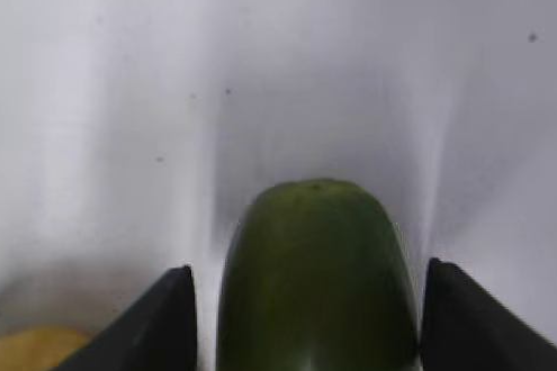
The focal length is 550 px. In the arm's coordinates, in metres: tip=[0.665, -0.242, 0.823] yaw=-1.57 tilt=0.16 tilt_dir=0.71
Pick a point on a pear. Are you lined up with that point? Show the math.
Pear: at (6, 368)
Spot straight below the gripper: (307, 299)
Gap right in the picture ≈ -0.065 m
Gap up in the picture ≈ -0.013 m
Picture right, in the arm's axes = (cos(yaw), sin(yaw)) = (cos(-1.57), sin(-1.57)) = (0.001, -1.000)
Picture up, in the arm's axes = (-sin(yaw), cos(yaw)) = (1.000, 0.001)
Move = gap right * picture right + gap up * picture up = -0.065 * (0.001, -1.000) + (-0.013) * (1.000, 0.001) = (-0.013, 0.065) m
Goal = tip + move = (0.665, -0.242) + (-0.013, 0.065) = (0.652, -0.177) m
Distance to move = sqrt((-0.013)^2 + 0.065^2) = 0.066 m
Lined up (within 0.02 m)? 0.066 >= 0.02, so no
